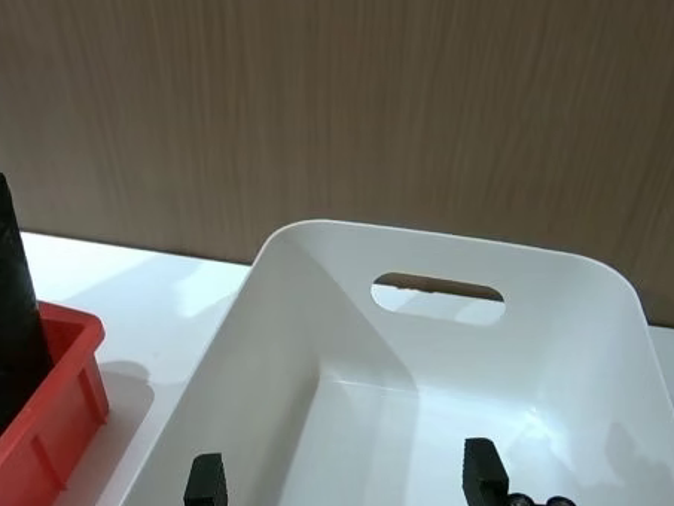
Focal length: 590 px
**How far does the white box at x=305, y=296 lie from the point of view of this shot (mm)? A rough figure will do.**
357

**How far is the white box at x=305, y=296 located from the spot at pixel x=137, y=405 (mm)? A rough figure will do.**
134

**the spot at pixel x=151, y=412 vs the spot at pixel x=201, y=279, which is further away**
spot at pixel x=201, y=279

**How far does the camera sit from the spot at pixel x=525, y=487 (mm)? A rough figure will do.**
326

